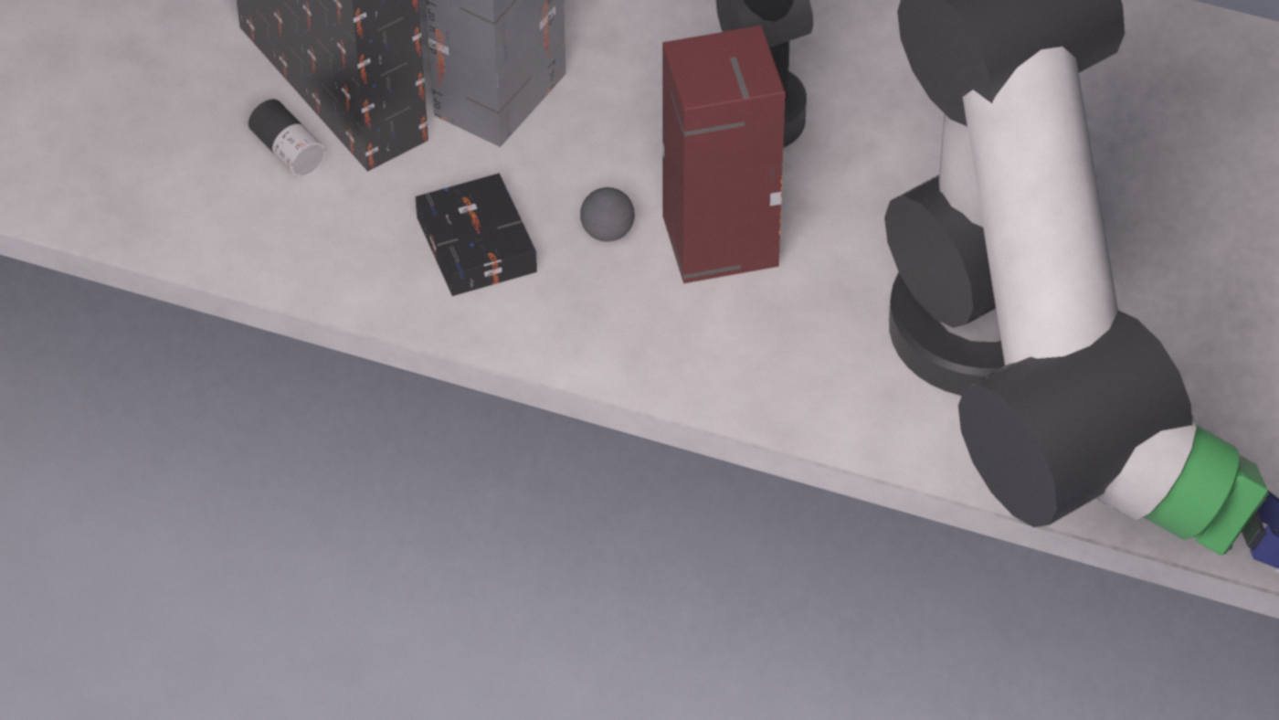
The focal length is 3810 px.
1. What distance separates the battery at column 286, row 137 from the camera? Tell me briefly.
Looks like 3.01 m.
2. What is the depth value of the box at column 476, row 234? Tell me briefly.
Somewhere near 2.95 m.
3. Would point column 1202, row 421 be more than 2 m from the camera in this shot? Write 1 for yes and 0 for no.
1
